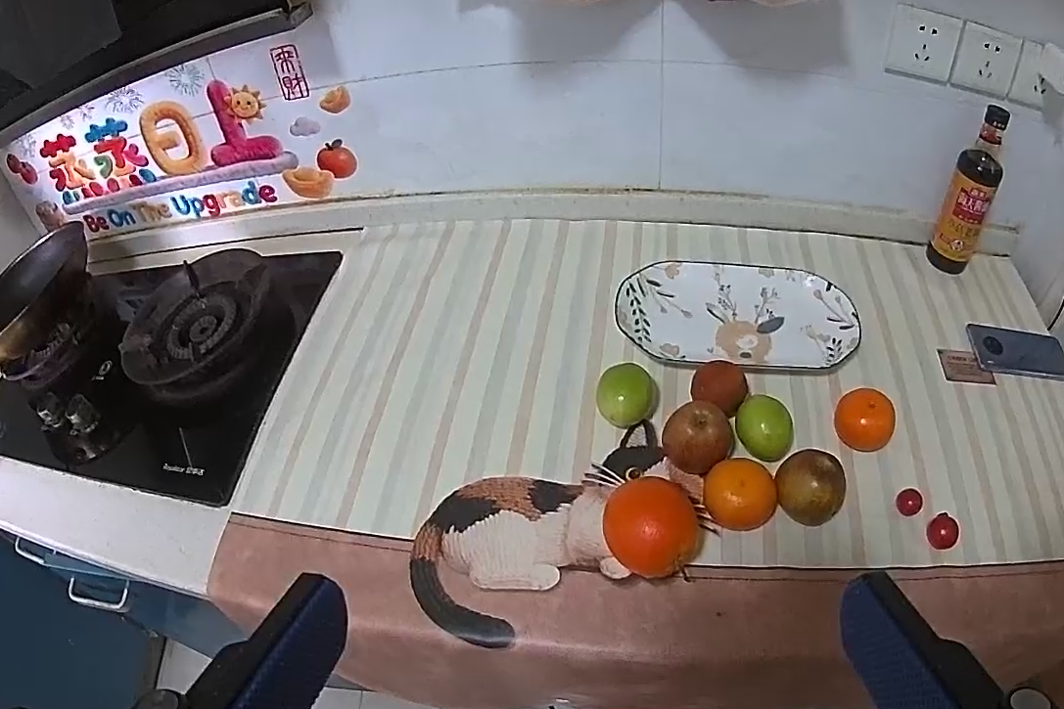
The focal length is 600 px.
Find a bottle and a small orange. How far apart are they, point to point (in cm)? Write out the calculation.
Bottle: at (976, 179), depth: about 58.7 cm
Small orange: at (736, 488), depth: about 48.3 cm
Gap across the image: about 49.2 cm
Depth gap = 58.7 - 48.3 = 10.4 cm
Straight-line distance = sqrt(gap across the image^2 + depth gap^2) = sqrt(49.2^2 + 10.4^2) = 50.3 cm
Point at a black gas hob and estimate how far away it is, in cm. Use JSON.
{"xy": [89, 421], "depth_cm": 59.6}
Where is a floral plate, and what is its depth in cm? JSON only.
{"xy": [687, 312], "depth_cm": 66.0}
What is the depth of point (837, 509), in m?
0.489
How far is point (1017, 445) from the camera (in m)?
0.540
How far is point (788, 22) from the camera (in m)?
0.536
